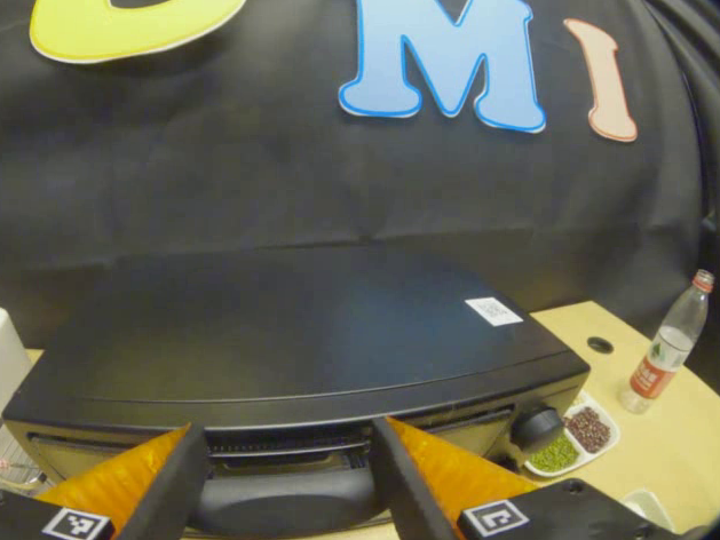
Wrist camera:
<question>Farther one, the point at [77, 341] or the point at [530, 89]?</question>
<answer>point at [530, 89]</answer>
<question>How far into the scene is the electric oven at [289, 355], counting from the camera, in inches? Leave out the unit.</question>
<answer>7.7</answer>
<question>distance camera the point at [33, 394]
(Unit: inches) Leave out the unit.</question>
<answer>4.8</answer>
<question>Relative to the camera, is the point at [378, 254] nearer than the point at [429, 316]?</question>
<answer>No.</answer>
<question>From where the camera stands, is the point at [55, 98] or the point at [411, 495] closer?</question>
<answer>point at [411, 495]</answer>
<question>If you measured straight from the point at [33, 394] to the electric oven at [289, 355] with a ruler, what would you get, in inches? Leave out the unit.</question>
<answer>5.8</answer>
